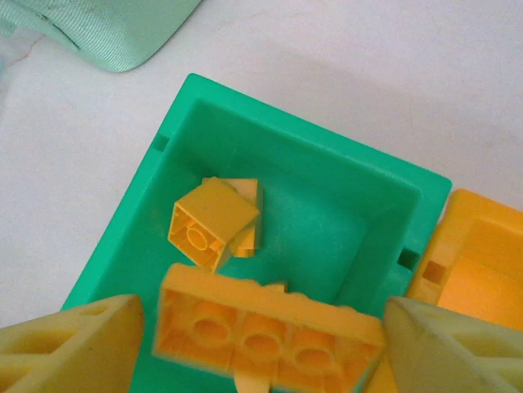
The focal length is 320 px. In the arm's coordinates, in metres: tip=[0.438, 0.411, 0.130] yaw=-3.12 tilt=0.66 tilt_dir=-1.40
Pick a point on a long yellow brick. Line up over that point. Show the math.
Long yellow brick: at (265, 332)
Spot straight below the gripper: (264, 311)
Error right in the picture ≈ 0.001 m
Error up in the picture ≈ -0.004 m
Picture right, in the arm's axes = (cos(yaw), sin(yaw)) = (cos(-3.12), sin(-3.12)) = (-1.000, -0.022)
Picture up, in the arm's axes = (-sin(yaw), cos(yaw)) = (0.022, -1.000)
Move = error right * picture right + error up * picture up = 0.001 * (-1.000, -0.022) + (-0.004) * (0.022, -1.000) = (-0.001, 0.004) m
Goal = tip + move = (0.438, 0.411) + (-0.001, 0.004) = (0.437, 0.415) m
Length of the move = sqrt((-0.001)^2 + 0.004^2) = 0.004 m
Lined up before moving (within 0.02 m)? 0.004 < 0.02, so yes
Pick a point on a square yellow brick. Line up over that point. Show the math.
Square yellow brick: at (214, 220)
Spot straight below the gripper: (264, 311)
Error right in the picture ≈ -0.029 m
Error up in the picture ≈ 0.033 m
Picture right, in the arm's axes = (cos(yaw), sin(yaw)) = (cos(-3.12), sin(-3.12)) = (-1.000, -0.022)
Picture up, in the arm's axes = (-sin(yaw), cos(yaw)) = (0.022, -1.000)
Move = error right * picture right + error up * picture up = -0.029 * (-1.000, -0.022) + 0.033 * (0.022, -1.000) = (0.030, -0.032) m
Goal = tip + move = (0.438, 0.411) + (0.030, -0.032) = (0.468, 0.379) m
Length of the move = sqrt(0.030^2 + (-0.032)^2) = 0.044 m
Lined up before moving (within 0.02 m)? 0.044 >= 0.02, so no
